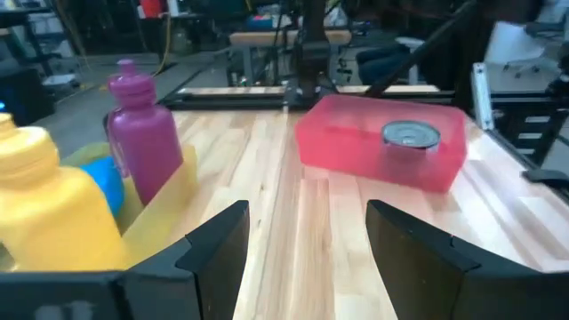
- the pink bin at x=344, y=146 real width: 24.2 cm.
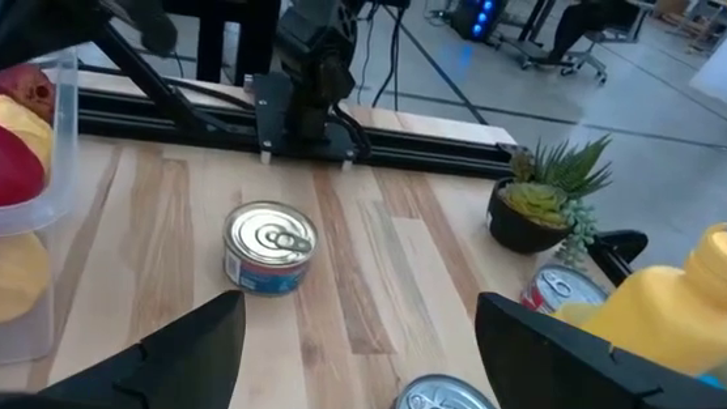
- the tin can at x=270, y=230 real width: 7.8 cm.
